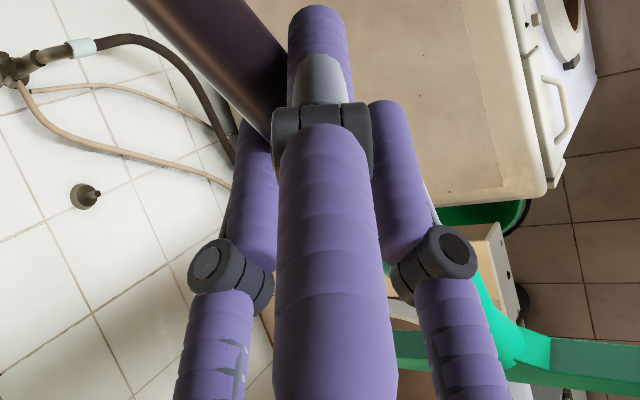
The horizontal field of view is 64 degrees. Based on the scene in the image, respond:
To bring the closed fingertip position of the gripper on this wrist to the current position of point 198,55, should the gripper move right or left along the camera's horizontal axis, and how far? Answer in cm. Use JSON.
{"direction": "left", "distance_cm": 2.6}

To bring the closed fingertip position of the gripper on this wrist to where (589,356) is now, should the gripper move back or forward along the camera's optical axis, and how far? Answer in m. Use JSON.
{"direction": "forward", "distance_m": 0.086}

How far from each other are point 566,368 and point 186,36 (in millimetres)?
206

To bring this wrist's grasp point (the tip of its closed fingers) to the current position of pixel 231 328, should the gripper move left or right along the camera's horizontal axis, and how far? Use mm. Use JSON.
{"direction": "left", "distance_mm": 19}

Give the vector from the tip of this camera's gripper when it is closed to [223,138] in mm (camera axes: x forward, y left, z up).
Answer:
(806, 179, 93)

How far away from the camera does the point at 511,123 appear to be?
70.4 centimetres

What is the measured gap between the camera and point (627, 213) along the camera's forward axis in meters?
1.417

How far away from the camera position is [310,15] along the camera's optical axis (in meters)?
0.116

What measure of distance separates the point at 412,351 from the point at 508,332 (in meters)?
0.065

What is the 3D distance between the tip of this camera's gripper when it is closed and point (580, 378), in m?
0.170

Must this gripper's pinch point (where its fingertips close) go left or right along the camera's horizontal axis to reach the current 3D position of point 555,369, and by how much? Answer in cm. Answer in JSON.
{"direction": "right", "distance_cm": 10.2}

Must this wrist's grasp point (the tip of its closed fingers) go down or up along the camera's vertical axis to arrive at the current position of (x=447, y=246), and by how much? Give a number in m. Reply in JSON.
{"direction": "down", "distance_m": 0.030}

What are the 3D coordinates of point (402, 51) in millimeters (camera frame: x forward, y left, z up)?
(743, -120, 217)

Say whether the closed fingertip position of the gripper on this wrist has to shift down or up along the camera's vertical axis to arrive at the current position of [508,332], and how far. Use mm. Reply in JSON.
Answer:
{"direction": "down", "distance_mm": 76}

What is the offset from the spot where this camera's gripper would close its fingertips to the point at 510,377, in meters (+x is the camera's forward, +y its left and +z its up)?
(0.113, -0.091, -0.105)

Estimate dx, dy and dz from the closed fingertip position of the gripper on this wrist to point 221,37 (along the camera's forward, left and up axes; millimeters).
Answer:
(-28, 21, 13)

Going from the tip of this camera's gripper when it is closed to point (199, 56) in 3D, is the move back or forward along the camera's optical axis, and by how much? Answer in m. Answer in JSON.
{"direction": "back", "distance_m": 0.026}

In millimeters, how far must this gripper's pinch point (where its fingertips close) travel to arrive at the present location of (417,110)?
663

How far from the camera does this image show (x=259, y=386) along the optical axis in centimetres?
100.1
